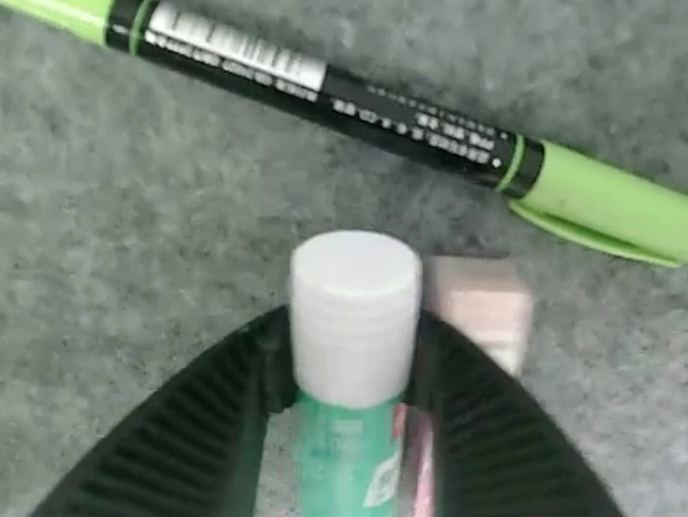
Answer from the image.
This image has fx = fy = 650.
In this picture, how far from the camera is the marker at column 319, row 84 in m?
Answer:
Approx. 0.106 metres.
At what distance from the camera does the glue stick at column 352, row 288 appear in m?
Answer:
Approx. 0.105 metres.
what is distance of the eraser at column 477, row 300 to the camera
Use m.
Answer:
Approx. 0.125 metres.
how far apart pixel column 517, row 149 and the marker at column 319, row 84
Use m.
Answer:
Approx. 0.036 metres.
